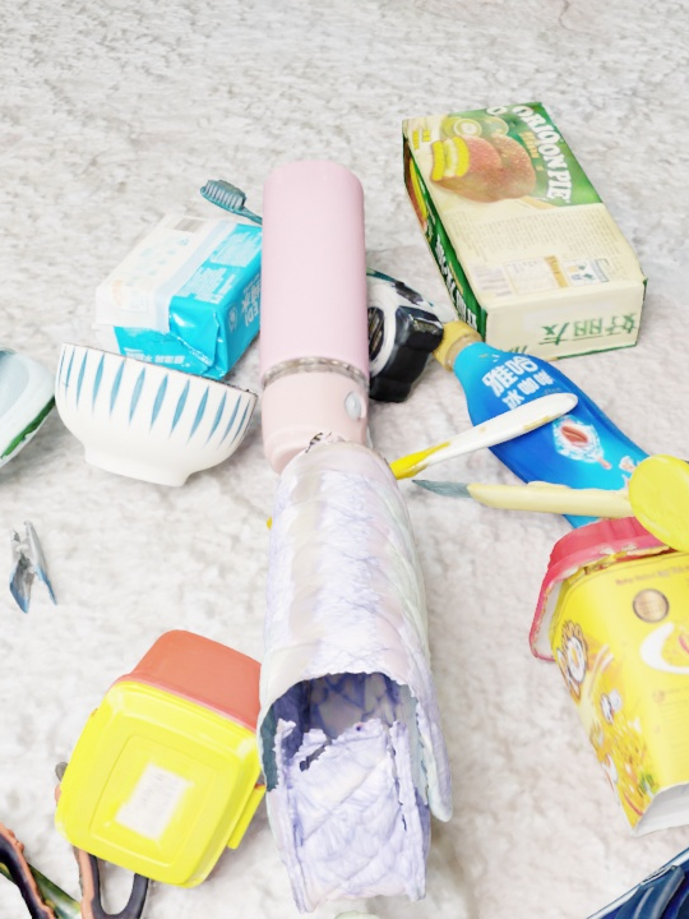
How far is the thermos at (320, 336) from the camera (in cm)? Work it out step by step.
Edge pixels: (301, 161), (309, 448)
Physical size parallel to the image plane ≈ 17.5 cm
Apparent size = sqrt((309 - 301)^2 + (448 - 161)^2) = 287 px
Focal length ≈ 1170 px
Distance from the camera = focal length * physical size / apparent size = 1170 * 17.5 / 287 = 71.3 cm
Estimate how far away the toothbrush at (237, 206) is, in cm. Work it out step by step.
Edge pixels: (201, 188), (431, 303)
Physical size parallel to the image plane ≈ 17.4 cm
Apparent size = sqrt((431 - 201)^2 + (303 - 188)^2) = 257 px
Distance from the camera = focal length * physical size / apparent size = 1170 * 17.4 / 257 = 79.2 cm
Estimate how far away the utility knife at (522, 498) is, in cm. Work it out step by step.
Edge pixels: (417, 485), (631, 505)
Physical size parallel to the image plane ≈ 11.5 cm
Apparent size = sqrt((631 - 417)^2 + (505 - 485)^2) = 215 px
Distance from the camera = focal length * physical size / apparent size = 1170 * 11.5 / 215 = 62.6 cm
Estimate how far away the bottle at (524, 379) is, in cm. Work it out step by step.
Edge pixels: (444, 324), (614, 490)
Physical size parallel to the image plane ≈ 13.9 cm
Apparent size = sqrt((614 - 444)^2 + (490 - 324)^2) = 238 px
Distance from the camera = focal length * physical size / apparent size = 1170 * 13.9 / 238 = 68.3 cm
